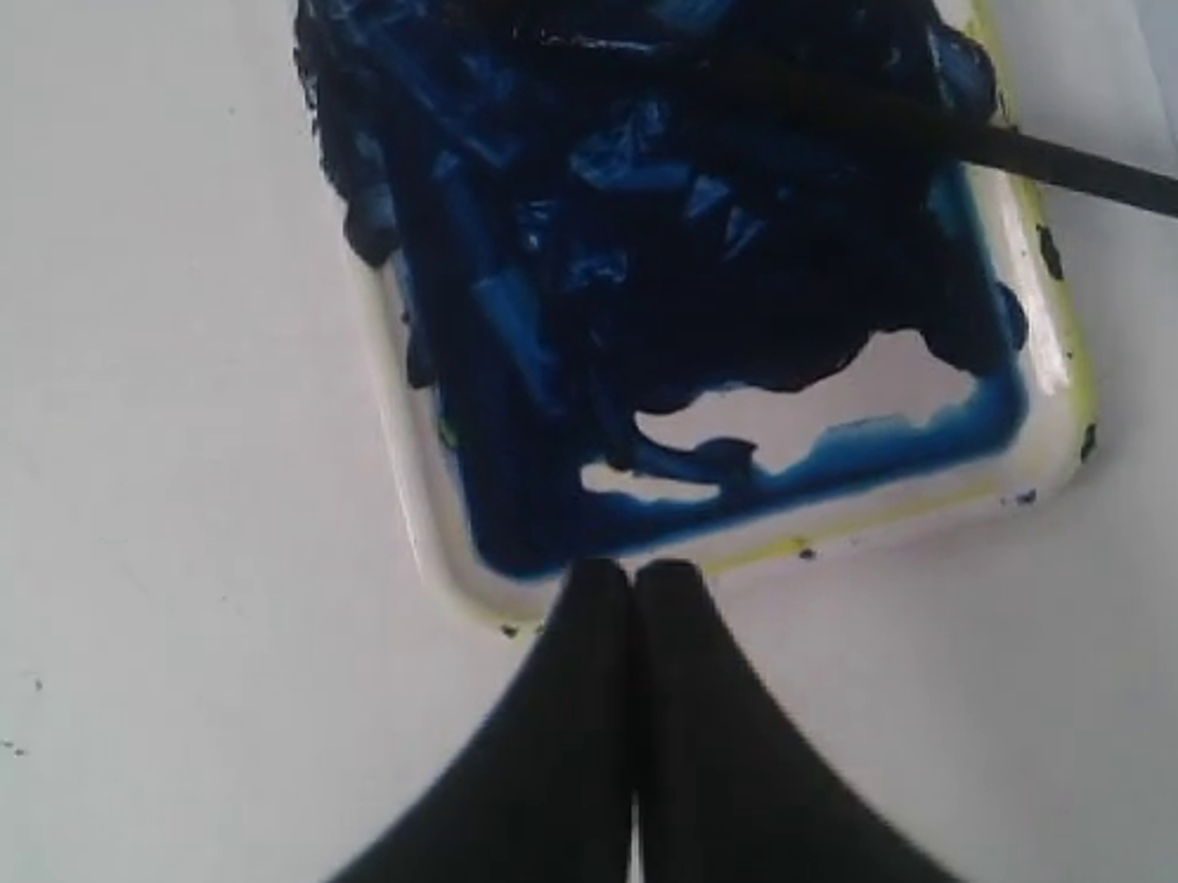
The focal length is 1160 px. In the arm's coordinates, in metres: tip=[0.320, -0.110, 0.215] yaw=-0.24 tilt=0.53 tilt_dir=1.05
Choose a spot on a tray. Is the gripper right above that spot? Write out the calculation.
Tray: at (412, 507)
Spot straight below the gripper: (504, 560)
Offset right in the image ≈ -0.025 m
Offset up in the image ≈ 0.013 m
Image right, in the arm's axes = (cos(yaw), sin(yaw)) = (cos(-0.24), sin(-0.24)) = (0.971, -0.238)
Image up, in the arm's axes = (-sin(yaw), cos(yaw)) = (0.238, 0.971)
Move = offset right × image right + offset up × image up = -0.025 × (0.971, -0.238) + 0.013 × (0.238, 0.971) = (-0.021, 0.019) m
Goal = tip + move = (0.320, -0.110) + (-0.021, 0.019) = (0.299, -0.091) m
Distance to move = √((-0.021)² + 0.019²) = 0.028 m
Lined up (within 0.02 m)? 0.028 ≥ 0.02, so no
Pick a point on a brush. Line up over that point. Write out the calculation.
Brush: at (1141, 185)
Spot straight below the gripper: (504, 560)
Offset right in the image ≈ 0.177 m
Offset up in the image ≈ 0.106 m
Image right, in the arm's axes = (cos(yaw), sin(yaw)) = (cos(-0.24), sin(-0.24)) = (0.971, -0.238)
Image up, in the arm's axes = (-sin(yaw), cos(yaw)) = (0.238, 0.971)
Move = offset right × image right + offset up × image up = 0.177 × (0.971, -0.238) + 0.106 × (0.238, 0.971) = (0.197, 0.061) m
Goal = tip + move = (0.320, -0.110) + (0.197, 0.061) = (0.517, -0.049) m
Distance to move = √(0.197² + 0.061²) = 0.206 m
Lined up before moving (within 0.02 m)? 0.206 ≥ 0.02, so no
